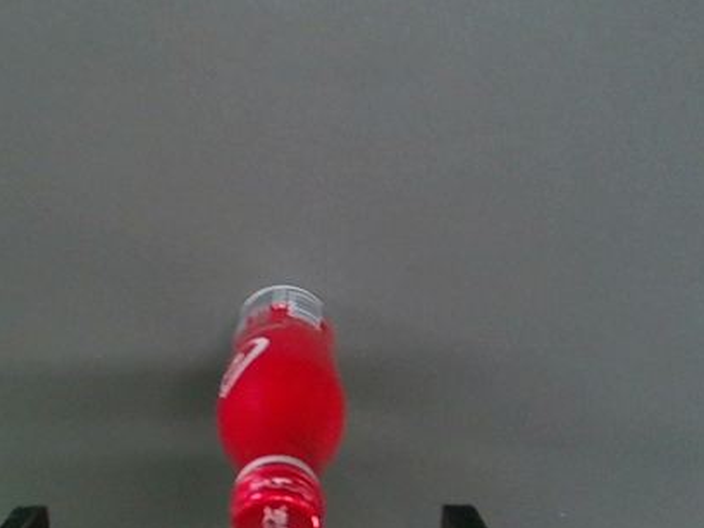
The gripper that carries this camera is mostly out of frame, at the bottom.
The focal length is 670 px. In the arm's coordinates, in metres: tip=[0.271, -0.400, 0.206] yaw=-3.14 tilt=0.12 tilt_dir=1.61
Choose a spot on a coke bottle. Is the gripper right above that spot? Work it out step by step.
Coke bottle: at (281, 399)
Going straight down, the gripper lands at: (254, 353)
Error right in the image: about 0.010 m
Error up in the image: about -0.008 m
Image right, in the arm's axes = (cos(yaw), sin(yaw)) = (cos(-3.14), sin(-3.14)) = (-1.000, -0.002)
Image up, in the arm's axes = (-sin(yaw), cos(yaw)) = (0.002, -1.000)
Move = error right * image right + error up * image up = 0.010 * (-1.000, -0.002) + (-0.008) * (0.002, -1.000) = (-0.010, 0.008) m
Goal = tip + move = (0.271, -0.400) + (-0.010, 0.008) = (0.261, -0.392) m
Distance to move = sqrt((-0.010)^2 + 0.008^2) = 0.013 m
Lined up (within 0.02 m)? 0.013 < 0.02, so yes
